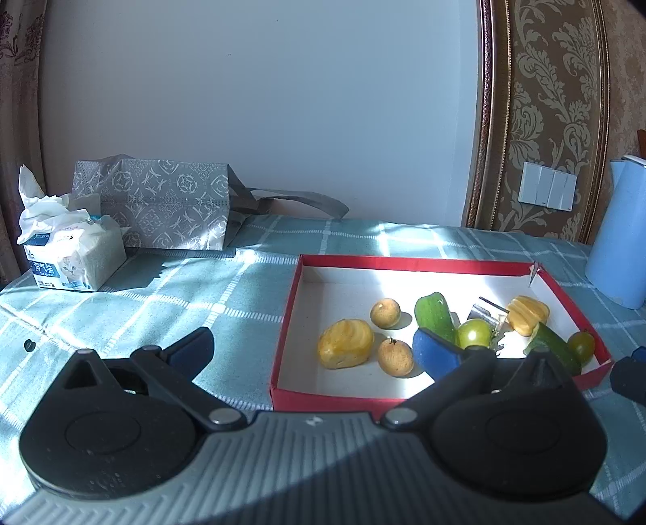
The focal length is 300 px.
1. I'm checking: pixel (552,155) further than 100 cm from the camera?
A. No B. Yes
A.
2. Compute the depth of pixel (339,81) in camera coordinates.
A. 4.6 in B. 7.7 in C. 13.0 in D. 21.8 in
D.
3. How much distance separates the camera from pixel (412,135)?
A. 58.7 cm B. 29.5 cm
A.
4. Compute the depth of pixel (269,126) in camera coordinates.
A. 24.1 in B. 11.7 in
A.
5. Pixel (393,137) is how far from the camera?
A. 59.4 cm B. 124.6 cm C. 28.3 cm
A.
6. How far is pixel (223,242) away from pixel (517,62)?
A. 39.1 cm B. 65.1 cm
B.
